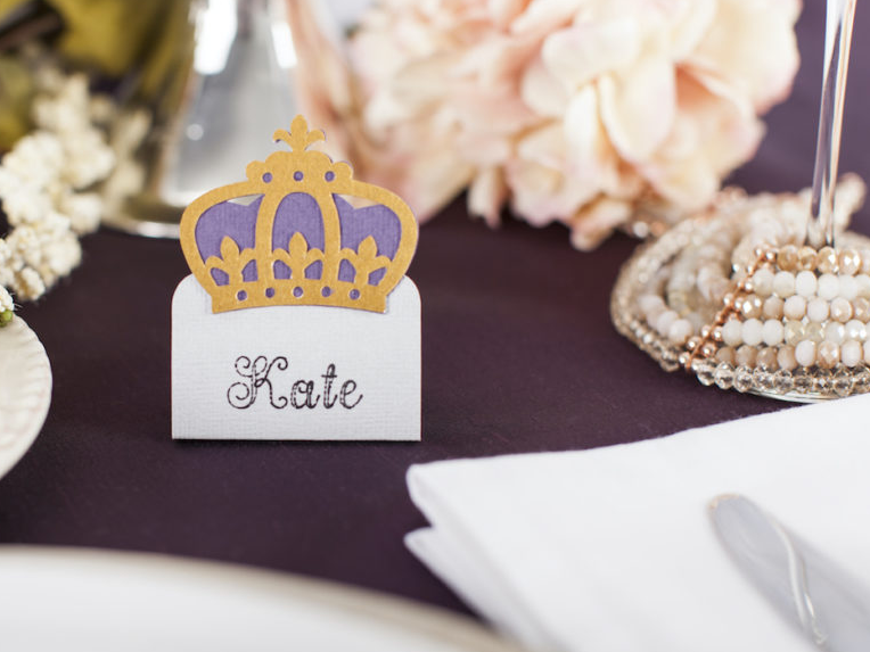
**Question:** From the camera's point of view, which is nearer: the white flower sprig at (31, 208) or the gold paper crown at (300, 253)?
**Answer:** the gold paper crown

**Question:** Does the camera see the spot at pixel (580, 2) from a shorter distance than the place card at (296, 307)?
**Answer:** nope

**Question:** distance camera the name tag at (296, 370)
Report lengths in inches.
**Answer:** about 12.9 inches

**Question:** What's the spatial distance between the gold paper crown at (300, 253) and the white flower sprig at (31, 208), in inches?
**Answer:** about 3.3 inches

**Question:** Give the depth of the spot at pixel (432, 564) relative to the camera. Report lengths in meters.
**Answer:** about 0.291 meters

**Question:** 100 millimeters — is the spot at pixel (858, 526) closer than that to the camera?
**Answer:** nope

